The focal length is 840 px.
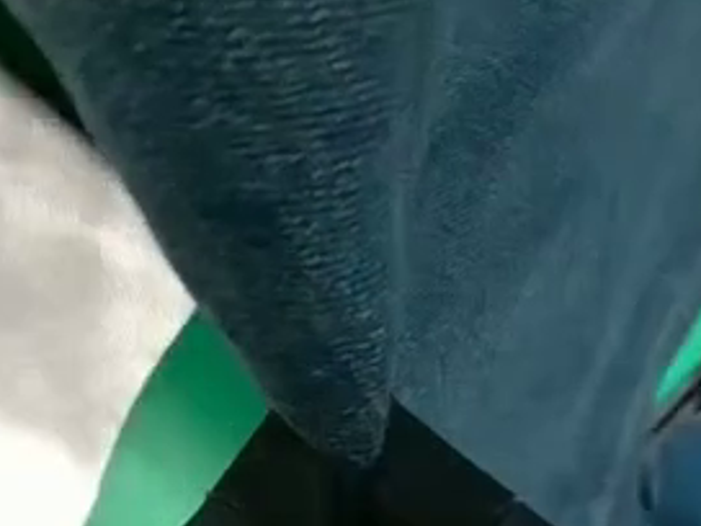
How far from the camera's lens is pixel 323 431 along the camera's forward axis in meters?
0.09

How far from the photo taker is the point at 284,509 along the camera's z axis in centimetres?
7.1

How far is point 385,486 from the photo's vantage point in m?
0.08

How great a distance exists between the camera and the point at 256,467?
79 millimetres

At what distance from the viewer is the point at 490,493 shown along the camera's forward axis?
0.251 ft

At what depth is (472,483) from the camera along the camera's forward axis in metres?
0.08

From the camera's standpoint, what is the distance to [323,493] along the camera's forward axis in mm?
76

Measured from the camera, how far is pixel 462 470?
0.08m
